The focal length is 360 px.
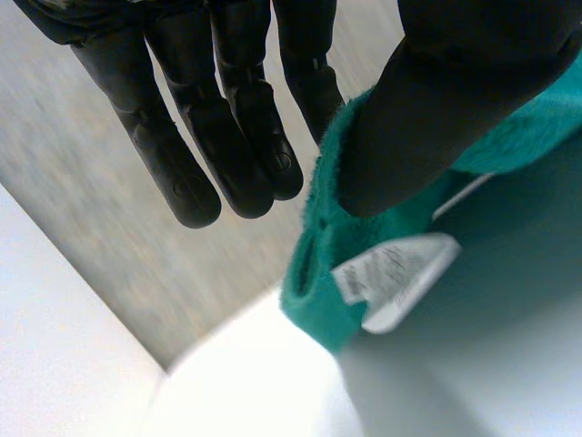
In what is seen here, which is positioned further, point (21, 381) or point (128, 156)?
point (128, 156)

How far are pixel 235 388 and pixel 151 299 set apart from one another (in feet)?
0.916

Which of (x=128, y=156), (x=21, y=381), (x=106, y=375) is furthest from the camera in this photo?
(x=128, y=156)

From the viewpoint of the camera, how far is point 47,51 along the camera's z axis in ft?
1.816

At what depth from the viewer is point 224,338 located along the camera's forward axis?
0.587 m

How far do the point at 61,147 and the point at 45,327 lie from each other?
288mm

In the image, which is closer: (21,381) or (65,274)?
(21,381)

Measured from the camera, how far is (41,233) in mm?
575

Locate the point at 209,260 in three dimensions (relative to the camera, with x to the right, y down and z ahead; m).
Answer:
(-0.145, 0.069, 0.628)

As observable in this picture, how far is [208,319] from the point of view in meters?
0.641

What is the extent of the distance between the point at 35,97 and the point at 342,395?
0.623m

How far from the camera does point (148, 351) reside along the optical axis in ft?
2.066

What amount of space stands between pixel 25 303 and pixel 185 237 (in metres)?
0.240

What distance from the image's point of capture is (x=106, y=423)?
43.6 cm

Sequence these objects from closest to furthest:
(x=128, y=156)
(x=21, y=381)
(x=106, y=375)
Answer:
1. (x=21, y=381)
2. (x=106, y=375)
3. (x=128, y=156)

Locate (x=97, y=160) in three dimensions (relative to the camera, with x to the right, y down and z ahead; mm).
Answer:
(-319, -100, 584)

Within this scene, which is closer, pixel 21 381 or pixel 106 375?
pixel 21 381

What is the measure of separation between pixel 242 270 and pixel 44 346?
0.996 feet

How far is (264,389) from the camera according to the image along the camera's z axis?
37.4 centimetres

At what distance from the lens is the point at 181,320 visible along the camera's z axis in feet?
2.082

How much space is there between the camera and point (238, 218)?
62.5 cm

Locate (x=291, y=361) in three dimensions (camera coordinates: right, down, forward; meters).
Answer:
(0.000, 0.152, 0.387)

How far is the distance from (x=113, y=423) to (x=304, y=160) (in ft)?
1.553
